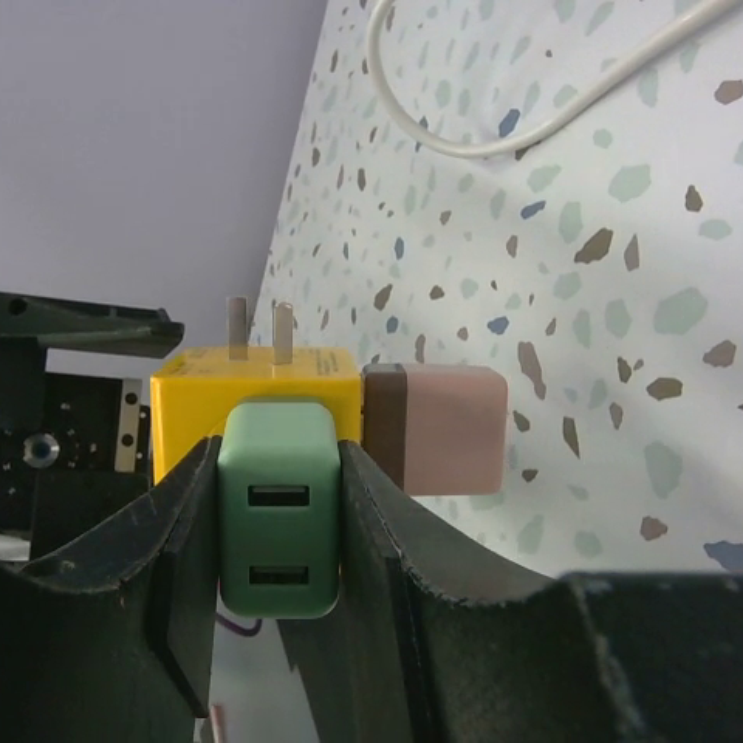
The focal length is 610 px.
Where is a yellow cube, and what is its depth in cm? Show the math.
Pixel: (184, 406)
Edges: (152, 419), (360, 377)
Apparent size = √((360 - 152)² + (419 - 377)²) = 212 px
Real size ≈ 5.9 cm
Distance from the camera = focal length × real size / apparent size = 610 × 5.9 / 212 = 17.0 cm
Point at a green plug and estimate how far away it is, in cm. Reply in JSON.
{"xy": [277, 528], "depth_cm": 12.7}
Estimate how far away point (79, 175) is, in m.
0.640
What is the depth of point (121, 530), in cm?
8.9
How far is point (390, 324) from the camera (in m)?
0.412
